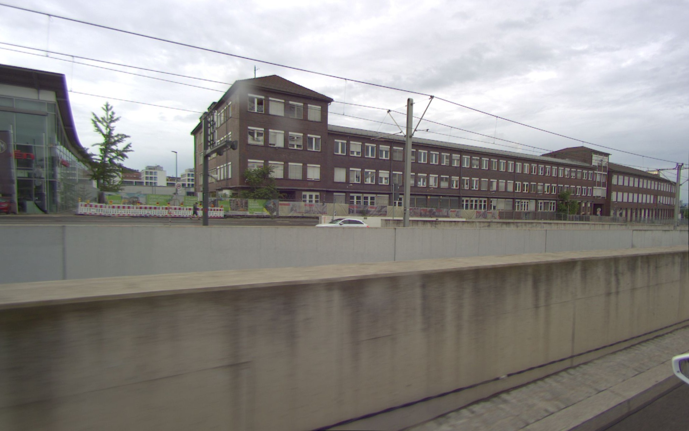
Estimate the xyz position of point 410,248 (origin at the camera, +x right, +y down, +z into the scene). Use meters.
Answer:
(2.61, 1.19, 14.54)

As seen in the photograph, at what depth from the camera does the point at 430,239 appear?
15.0 meters

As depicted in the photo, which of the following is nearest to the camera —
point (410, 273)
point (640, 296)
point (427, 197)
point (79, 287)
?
point (640, 296)

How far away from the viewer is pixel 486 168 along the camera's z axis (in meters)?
68.3

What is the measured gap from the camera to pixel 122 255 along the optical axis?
30.9 feet

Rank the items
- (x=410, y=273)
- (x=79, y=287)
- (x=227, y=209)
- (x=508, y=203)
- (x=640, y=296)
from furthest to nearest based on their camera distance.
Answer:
(x=508, y=203)
(x=227, y=209)
(x=410, y=273)
(x=79, y=287)
(x=640, y=296)

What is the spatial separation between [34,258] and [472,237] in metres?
15.4

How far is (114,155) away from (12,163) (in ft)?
44.8

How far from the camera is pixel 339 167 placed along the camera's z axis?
169 ft

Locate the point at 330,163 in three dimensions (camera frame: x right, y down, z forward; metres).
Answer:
(-2.38, -7.54, 50.42)

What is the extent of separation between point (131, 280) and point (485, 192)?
6749 cm

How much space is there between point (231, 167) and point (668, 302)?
4532 cm

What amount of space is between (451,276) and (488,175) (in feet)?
193

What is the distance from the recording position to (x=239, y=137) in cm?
4277

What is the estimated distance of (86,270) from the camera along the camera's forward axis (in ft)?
29.5

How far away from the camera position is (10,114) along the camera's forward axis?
31.6 metres

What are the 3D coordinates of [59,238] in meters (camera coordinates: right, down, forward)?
(-7.12, 0.49, 8.75)

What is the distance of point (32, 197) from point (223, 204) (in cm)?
1613

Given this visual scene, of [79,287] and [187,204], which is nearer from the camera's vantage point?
[79,287]

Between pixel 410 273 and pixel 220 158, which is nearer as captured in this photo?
pixel 410 273

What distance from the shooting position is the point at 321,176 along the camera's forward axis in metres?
48.8

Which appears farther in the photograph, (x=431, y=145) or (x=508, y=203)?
(x=508, y=203)

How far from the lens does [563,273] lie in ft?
10.5
